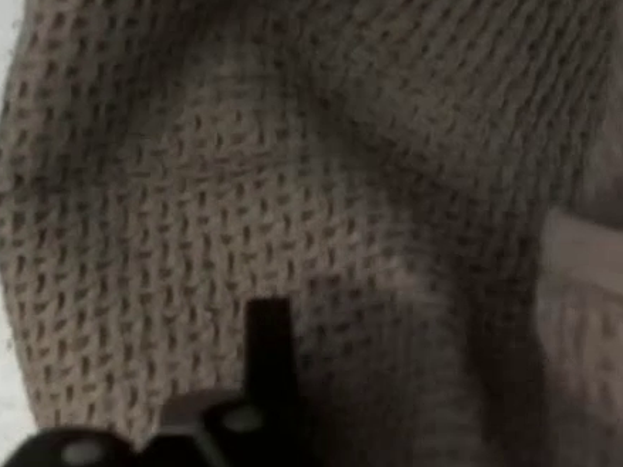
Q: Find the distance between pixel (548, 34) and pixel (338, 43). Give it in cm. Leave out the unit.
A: 3.9
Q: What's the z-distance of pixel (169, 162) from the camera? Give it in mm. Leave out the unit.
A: 177
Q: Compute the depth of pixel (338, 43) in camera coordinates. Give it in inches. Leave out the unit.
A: 7.4
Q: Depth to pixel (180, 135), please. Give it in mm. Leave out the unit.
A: 177
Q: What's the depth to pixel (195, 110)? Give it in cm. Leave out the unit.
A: 17.8
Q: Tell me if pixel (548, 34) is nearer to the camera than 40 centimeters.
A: Yes
